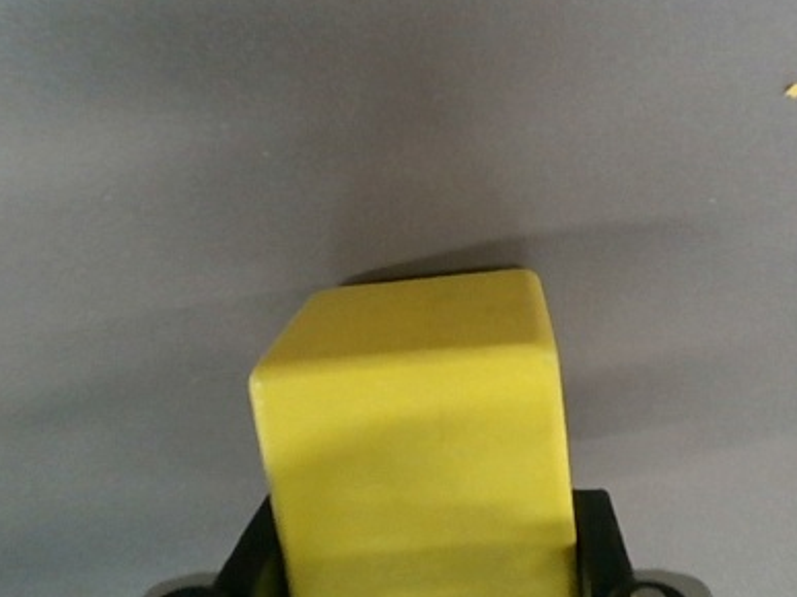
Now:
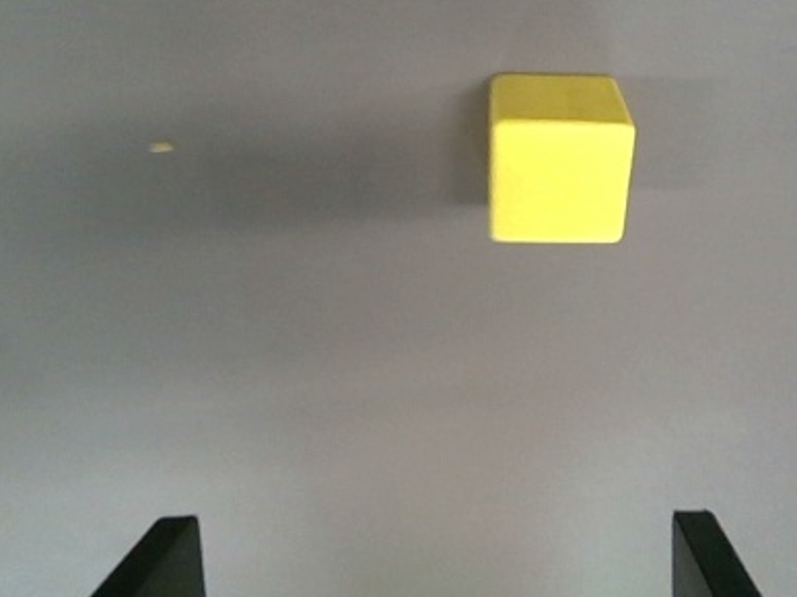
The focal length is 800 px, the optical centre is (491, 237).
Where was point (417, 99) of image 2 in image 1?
[179, 339]
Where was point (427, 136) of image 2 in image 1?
[210, 399]
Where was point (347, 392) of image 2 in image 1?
out of view
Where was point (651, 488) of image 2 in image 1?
out of view
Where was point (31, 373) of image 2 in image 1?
out of view
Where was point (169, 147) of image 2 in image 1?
out of view
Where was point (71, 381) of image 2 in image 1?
out of view
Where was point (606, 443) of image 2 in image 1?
out of view
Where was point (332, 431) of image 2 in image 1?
out of view
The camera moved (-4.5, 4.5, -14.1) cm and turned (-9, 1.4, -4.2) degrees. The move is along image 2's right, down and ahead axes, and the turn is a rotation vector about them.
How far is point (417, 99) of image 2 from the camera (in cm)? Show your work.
In image 1: (179, 339)
Lens distortion: small
Without the rotation = (179, 339) rotated by (9, -1.4, 4.2) degrees = (156, 189)
Shift in x = 156 - 417 = -261 px
Pixels from centre = 156 - 491 = -335 px
Depth = (focal length * move right - pixels from centre * move ahead) / shift = (800 * (-4.5) - (-335) * (-14.1)) / (-261) = (-3600 - 4723.5) / (-261) = -8323.5 / (-261) = 31.9 cm
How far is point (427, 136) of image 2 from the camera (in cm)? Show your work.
In image 1: (210, 399)
Lens distortion: small
Without the rotation = (210, 399) rotated by (9, -1.4, 4.2) degrees = (186, 251)
Shift in x = 186 - 427 = -241 px
Pixels from centre = 186 - 491 = -305 px
Depth = (focal length * move right - pixels from centre * move ahead) / shift = (800 * (-4.5) - (-305) * (-14.1)) / (-241) = (-3600 - 4300.5) / (-241) = -7900.5 / (-241) = 32.8 cm
